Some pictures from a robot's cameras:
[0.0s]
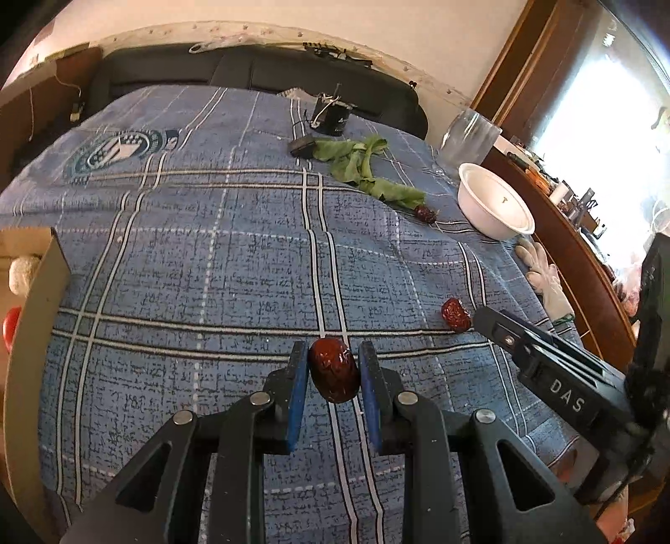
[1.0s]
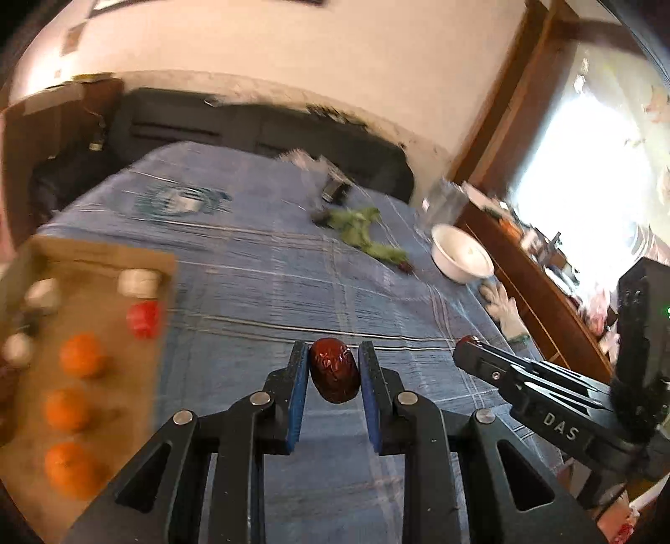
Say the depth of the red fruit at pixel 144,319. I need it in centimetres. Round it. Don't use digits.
sixteen centimetres
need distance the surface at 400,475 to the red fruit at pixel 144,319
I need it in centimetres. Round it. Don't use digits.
twenty-four centimetres
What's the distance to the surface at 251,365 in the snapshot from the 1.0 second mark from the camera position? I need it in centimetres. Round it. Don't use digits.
twenty centimetres
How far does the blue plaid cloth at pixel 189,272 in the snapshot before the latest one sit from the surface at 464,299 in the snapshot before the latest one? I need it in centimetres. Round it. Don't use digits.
twenty-three centimetres
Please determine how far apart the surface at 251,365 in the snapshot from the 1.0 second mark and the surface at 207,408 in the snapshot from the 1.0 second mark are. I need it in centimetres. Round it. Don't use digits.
five centimetres
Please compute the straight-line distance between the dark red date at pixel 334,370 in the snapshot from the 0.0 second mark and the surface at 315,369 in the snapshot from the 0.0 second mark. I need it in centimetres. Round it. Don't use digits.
one centimetre
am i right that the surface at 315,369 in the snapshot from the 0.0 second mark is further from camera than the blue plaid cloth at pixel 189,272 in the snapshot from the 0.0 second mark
nope
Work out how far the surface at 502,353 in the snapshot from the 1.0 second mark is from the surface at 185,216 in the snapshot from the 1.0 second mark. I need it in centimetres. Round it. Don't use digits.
thirty-nine centimetres
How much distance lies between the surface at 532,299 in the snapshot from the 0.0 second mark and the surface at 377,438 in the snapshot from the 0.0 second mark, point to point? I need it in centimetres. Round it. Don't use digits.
thirty-one centimetres
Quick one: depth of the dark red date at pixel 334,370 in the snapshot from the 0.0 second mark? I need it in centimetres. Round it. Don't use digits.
ten centimetres
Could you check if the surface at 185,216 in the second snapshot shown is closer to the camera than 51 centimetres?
yep
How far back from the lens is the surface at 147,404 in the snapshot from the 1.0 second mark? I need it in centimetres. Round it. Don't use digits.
thirteen centimetres
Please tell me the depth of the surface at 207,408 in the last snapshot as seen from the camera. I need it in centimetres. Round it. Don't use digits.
sixteen centimetres
